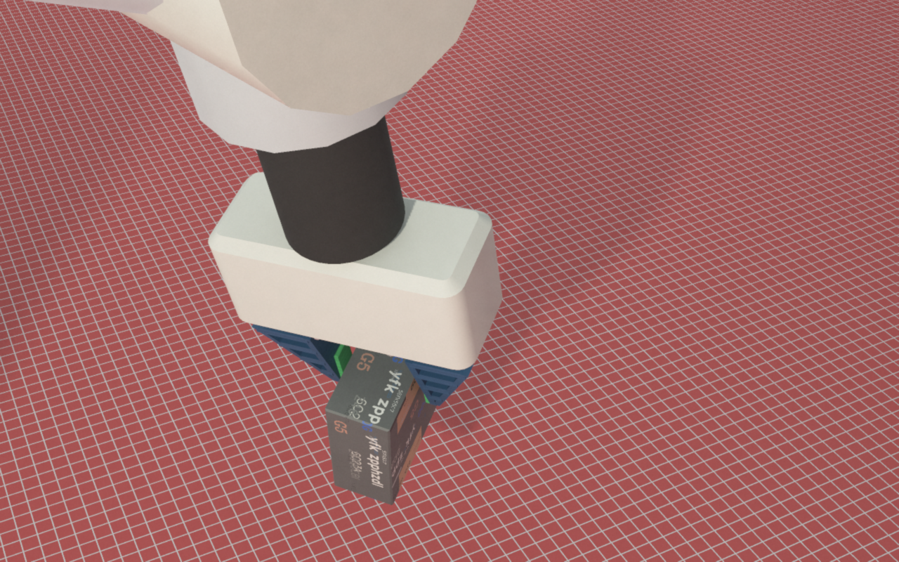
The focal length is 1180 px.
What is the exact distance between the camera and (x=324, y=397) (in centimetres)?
71.0

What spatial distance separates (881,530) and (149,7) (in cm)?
47.9

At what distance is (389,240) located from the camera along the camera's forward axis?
0.448 meters

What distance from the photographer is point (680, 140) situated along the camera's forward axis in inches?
38.20

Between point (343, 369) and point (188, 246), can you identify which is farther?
point (188, 246)

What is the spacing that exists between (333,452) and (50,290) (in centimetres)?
35.3

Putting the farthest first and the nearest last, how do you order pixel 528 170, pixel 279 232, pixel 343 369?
pixel 528 170
pixel 343 369
pixel 279 232

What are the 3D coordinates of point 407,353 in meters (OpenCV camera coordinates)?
(-0.017, 0.029, 0.475)

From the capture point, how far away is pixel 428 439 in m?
0.681

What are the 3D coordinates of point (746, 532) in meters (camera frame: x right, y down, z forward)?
(0.157, 0.133, 0.624)

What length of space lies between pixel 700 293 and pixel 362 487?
1.108 ft

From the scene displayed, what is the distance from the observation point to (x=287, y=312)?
1.589ft

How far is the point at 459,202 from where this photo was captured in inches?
35.06

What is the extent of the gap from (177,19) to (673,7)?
37.22 inches

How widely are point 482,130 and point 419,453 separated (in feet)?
1.269

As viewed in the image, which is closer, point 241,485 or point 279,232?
point 279,232

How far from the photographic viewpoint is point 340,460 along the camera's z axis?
53.4 cm

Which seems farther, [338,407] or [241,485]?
[241,485]

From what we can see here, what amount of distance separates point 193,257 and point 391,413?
0.371 meters

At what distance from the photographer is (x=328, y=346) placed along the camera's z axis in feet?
1.723

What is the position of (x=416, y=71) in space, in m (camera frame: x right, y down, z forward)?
(-0.010, -0.063, 0.356)

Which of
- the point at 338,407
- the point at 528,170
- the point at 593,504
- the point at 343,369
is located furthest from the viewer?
the point at 528,170

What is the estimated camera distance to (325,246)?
43.9 cm
